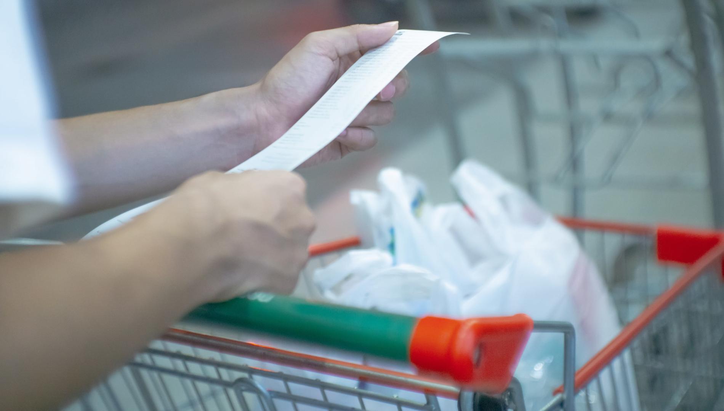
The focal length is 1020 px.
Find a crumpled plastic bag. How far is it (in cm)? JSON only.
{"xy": [386, 285], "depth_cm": 85.3}
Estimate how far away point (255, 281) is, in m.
0.652
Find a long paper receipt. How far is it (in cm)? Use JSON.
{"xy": [325, 110], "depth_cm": 78.5}
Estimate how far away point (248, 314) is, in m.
0.635
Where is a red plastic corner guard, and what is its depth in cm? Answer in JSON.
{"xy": [470, 349], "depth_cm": 58.6}
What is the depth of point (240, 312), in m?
0.637
